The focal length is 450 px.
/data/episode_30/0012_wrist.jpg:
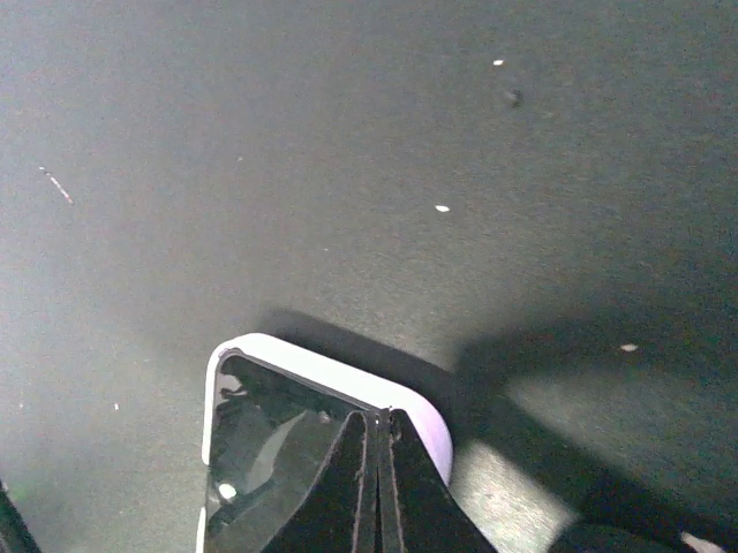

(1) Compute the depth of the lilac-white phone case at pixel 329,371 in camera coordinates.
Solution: Roughly 11.5 cm from the viewpoint.
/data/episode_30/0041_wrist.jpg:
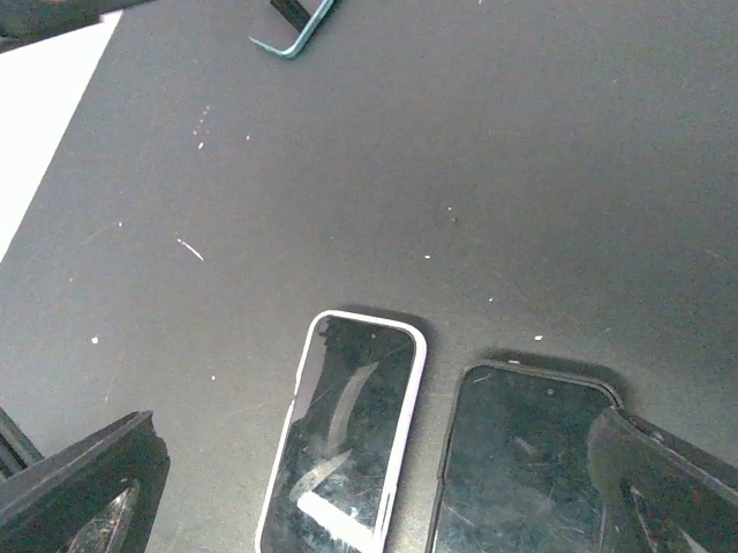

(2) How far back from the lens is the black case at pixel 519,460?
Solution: 21.5 cm from the camera.
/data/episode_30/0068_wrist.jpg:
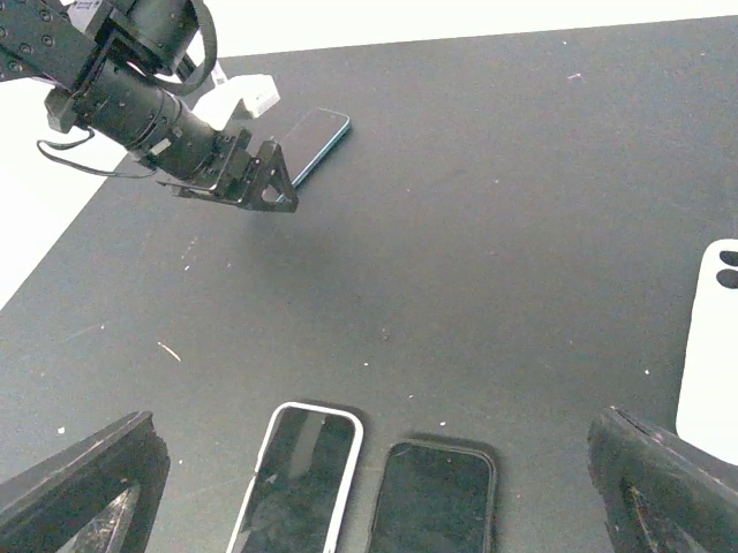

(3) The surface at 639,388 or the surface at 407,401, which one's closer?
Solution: The nearer one is the surface at 639,388.
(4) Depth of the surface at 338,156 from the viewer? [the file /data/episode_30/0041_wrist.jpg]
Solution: I'd estimate 32.8 cm.
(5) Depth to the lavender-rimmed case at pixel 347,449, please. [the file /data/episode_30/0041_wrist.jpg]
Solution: The lavender-rimmed case at pixel 347,449 sits about 24.9 cm away.
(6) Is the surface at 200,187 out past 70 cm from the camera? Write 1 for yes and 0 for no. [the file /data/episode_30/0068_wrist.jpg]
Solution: 0
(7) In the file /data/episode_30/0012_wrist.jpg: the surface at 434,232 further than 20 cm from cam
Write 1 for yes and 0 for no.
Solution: 0
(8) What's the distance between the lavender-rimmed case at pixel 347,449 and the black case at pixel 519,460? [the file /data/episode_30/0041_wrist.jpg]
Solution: I'd say 9.1 cm.
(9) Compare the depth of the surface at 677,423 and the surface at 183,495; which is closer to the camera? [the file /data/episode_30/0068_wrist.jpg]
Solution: The surface at 677,423 is the nearer one.
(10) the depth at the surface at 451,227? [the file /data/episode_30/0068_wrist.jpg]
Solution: The depth is 41.1 cm.
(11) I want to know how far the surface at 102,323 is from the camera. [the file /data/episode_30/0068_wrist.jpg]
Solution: About 50.8 cm.
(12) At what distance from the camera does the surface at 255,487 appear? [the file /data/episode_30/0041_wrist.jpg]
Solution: 28.4 cm from the camera.
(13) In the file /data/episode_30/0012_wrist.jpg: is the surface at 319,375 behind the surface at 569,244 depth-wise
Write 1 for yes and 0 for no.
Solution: 1
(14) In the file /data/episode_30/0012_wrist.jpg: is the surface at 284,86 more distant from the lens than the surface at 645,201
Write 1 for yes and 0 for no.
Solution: 1
